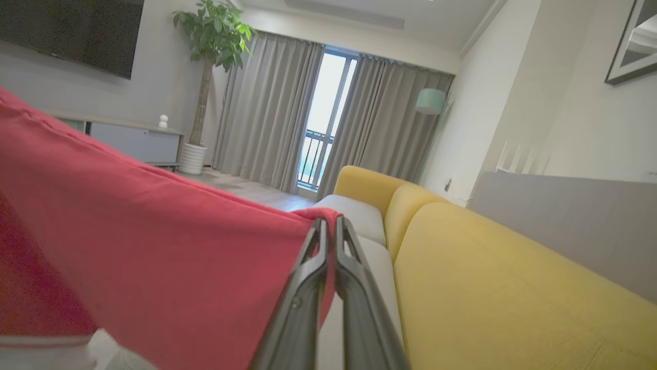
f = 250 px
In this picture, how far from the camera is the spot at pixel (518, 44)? 1.41 m
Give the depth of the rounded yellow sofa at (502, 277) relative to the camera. 0.44 m
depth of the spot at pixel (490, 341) 0.37 m
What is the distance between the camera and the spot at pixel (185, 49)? 2.73 m
